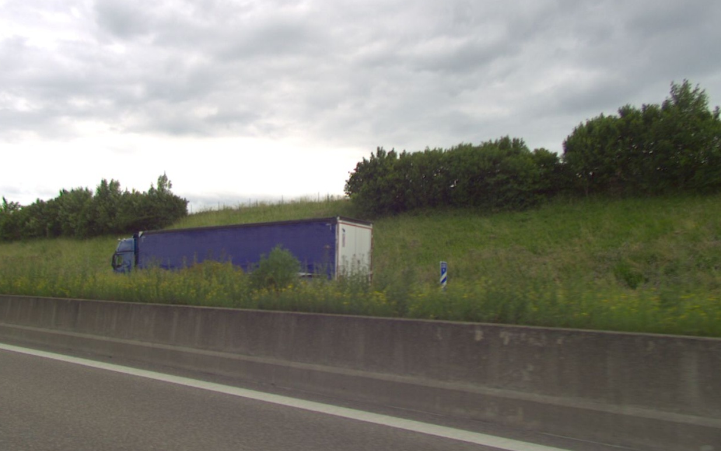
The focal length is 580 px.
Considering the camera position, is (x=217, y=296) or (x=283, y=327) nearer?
(x=283, y=327)

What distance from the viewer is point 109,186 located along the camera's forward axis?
2884 inches

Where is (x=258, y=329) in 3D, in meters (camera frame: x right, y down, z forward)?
(-1.36, 1.34, 7.53)

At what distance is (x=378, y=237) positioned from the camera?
73.0ft

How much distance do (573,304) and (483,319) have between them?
0.90m

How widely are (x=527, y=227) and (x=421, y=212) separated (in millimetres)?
9980

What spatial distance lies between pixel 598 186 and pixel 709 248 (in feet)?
37.4

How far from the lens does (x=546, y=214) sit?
39894 mm

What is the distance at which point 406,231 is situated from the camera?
79.0ft

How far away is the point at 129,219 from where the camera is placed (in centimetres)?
6660

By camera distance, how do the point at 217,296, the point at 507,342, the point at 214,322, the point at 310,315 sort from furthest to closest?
the point at 217,296 → the point at 214,322 → the point at 310,315 → the point at 507,342

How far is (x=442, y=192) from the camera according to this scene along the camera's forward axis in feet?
150

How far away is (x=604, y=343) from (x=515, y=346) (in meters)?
0.75

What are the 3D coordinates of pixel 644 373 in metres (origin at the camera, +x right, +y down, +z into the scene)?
(2.31, 1.20, 5.09)

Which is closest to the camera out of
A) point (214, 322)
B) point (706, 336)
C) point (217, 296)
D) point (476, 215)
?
point (706, 336)

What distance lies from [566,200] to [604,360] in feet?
125

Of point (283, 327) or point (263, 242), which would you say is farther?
point (263, 242)

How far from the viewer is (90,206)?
7069cm

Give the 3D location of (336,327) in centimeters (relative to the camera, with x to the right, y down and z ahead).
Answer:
(-28, 117, 680)

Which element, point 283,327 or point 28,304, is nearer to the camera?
point 283,327

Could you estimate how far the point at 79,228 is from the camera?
7330 centimetres

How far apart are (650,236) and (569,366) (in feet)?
102

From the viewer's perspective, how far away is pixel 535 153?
4212 cm
